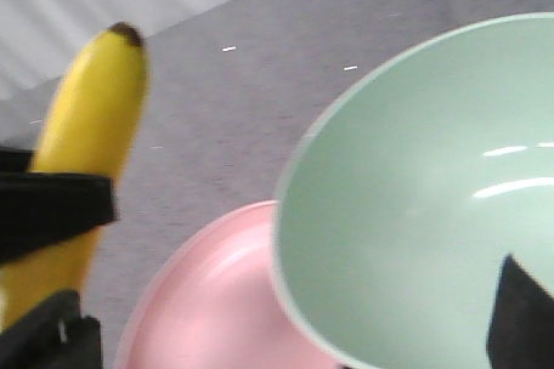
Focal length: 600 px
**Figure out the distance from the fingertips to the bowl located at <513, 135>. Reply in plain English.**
Measured at the fingertips, my distance to the bowl located at <513, 135> is 26.8 centimetres.

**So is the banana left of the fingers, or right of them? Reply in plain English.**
Relative to my fingers, the banana is on my left.

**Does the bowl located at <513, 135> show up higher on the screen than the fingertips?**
Yes.

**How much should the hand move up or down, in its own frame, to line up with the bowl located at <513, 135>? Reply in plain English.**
The up/down offset of the bowl located at <513, 135> from the tool axis, in the gripper frame, is 3.4 centimetres down.

